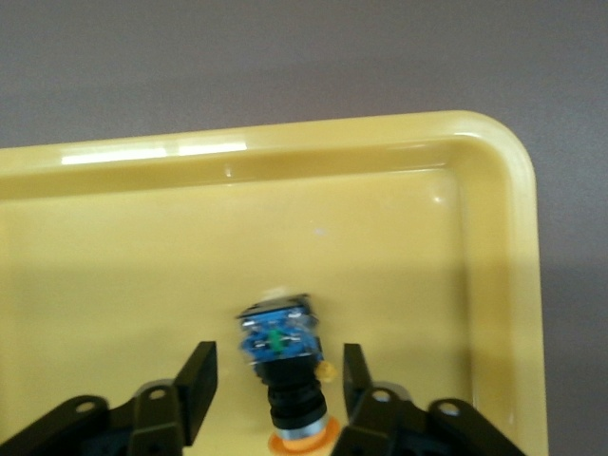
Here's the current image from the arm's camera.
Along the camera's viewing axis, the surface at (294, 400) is 18.1 centimetres out.
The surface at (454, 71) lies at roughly 19.9 centimetres from the camera.
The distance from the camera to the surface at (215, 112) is 20.8 centimetres.
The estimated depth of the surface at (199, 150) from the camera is 17.8 centimetres.
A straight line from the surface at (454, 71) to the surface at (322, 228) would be 11.2 centimetres long.
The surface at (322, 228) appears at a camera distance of 20.5 centimetres.
